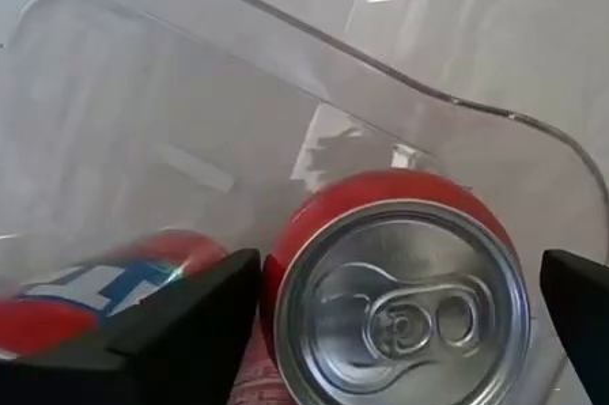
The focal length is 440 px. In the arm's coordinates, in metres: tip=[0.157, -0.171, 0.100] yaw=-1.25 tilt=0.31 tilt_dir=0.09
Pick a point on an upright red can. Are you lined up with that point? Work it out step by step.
Upright red can: pixel (397, 306)
Going straight down, the gripper lands at: (408, 270)
Gap right in the image ≈ -0.004 m
Gap up in the image ≈ -0.004 m
Image right, in the arm's axes = (cos(yaw), sin(yaw)) = (cos(-1.25), sin(-1.25)) = (0.315, -0.949)
Image up, in the arm's axes = (-sin(yaw), cos(yaw)) = (0.949, 0.315)
Move = gap right × image right + gap up × image up = -0.004 × (0.315, -0.949) + (-0.004) × (0.949, 0.315) = (-0.005, 0.003) m
Target = tip + move = (0.157, -0.171) + (-0.005, 0.003) = (0.152, -0.168) m
Distance to move = √((-0.005)² + 0.003²) = 0.006 m
Lined up (within 0.02 m)? 0.006 < 0.02, so yes
